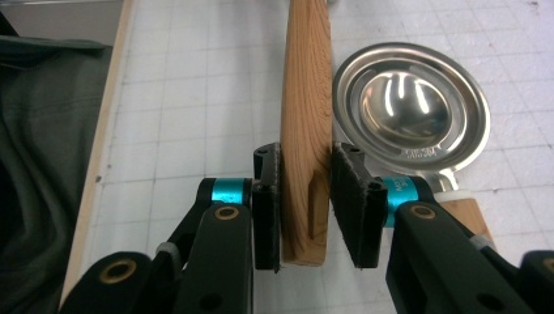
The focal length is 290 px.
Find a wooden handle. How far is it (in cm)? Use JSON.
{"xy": [306, 139], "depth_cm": 8.9}
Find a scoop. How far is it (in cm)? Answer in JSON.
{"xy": [410, 109], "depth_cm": 13.5}
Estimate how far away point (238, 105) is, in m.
0.15
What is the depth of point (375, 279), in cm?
11.2
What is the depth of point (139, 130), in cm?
14.4
